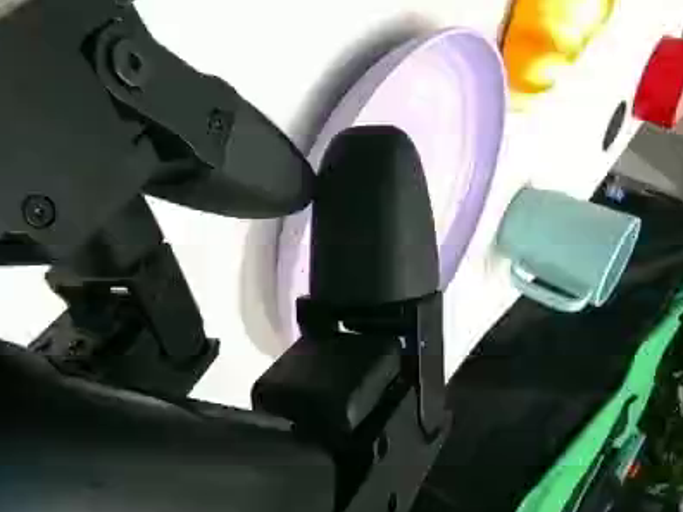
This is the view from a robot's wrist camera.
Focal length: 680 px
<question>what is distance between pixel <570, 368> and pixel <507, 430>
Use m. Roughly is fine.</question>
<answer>0.15 m.</answer>
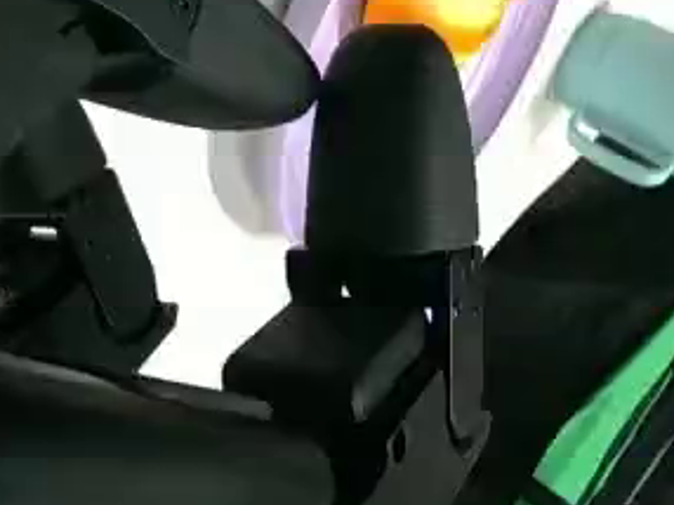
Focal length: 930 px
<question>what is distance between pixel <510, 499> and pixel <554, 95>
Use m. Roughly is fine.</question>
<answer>0.44 m.</answer>
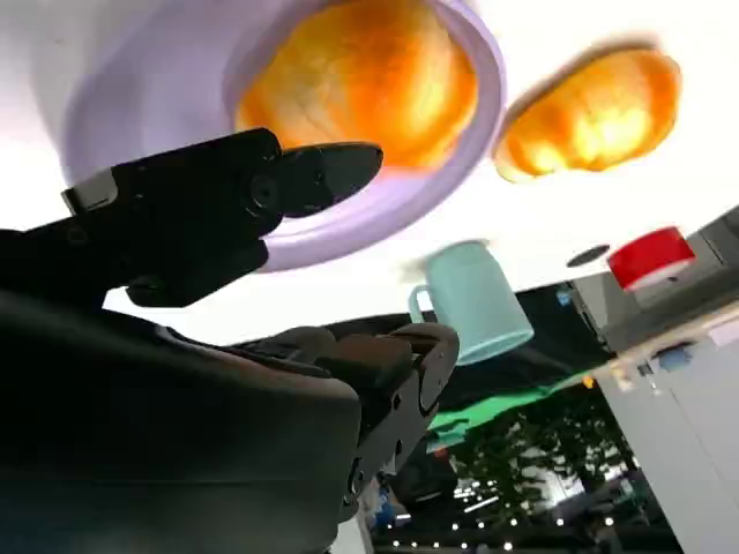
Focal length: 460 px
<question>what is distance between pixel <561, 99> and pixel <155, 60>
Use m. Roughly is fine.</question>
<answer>0.20 m.</answer>
